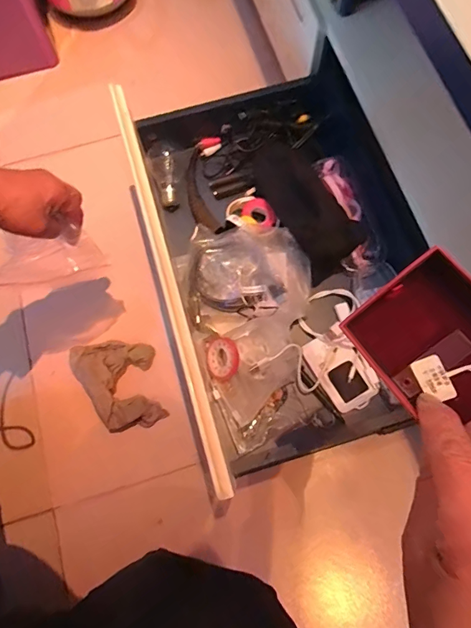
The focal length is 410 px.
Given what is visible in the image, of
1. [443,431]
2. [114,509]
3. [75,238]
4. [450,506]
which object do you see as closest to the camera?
[450,506]

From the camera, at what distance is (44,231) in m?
0.419

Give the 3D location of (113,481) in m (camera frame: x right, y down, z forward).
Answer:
(-0.178, 0.245, 0.599)

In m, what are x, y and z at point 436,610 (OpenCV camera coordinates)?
(0.084, 0.124, 0.171)

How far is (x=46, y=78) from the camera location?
808 millimetres

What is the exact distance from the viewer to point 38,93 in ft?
2.609

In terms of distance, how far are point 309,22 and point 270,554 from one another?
731mm

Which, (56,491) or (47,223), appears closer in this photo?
(47,223)

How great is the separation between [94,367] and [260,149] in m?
0.407

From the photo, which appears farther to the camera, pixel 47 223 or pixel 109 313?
pixel 109 313

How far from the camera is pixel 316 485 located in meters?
0.576

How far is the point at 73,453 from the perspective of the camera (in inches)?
23.98

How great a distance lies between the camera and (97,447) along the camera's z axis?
61.2cm

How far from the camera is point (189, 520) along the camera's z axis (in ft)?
1.892

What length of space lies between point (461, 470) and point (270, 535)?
46.2cm

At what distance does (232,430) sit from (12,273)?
319 mm

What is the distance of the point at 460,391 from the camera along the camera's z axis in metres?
0.224

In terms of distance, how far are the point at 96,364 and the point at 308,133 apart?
1.521 ft

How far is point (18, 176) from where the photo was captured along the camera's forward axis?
401mm

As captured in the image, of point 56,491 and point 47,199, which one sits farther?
point 56,491

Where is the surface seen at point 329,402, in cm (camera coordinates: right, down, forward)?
(12.0, 11.3, 52.5)

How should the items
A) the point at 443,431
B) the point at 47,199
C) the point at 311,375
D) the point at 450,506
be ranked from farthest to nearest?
the point at 311,375
the point at 47,199
the point at 443,431
the point at 450,506

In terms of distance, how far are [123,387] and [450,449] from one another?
0.558 m
